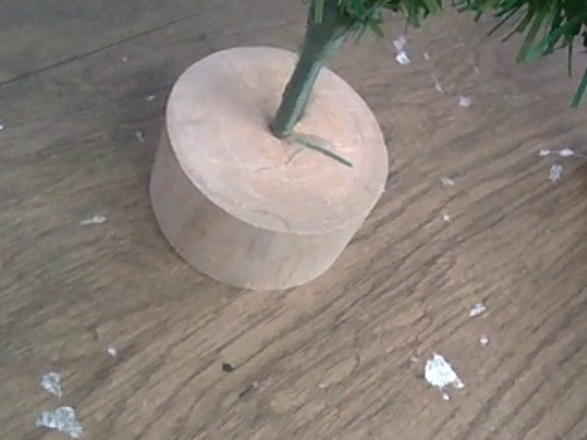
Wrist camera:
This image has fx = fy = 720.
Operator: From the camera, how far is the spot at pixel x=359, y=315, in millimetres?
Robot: approximately 326 mm
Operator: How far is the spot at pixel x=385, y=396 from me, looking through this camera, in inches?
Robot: approximately 12.1 in
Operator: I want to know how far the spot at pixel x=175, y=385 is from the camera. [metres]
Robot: approximately 0.284 m
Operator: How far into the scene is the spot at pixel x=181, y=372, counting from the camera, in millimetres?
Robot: approximately 288 mm
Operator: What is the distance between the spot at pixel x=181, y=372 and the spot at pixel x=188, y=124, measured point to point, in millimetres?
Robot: approximately 97 mm
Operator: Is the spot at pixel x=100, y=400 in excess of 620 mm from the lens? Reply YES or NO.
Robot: NO
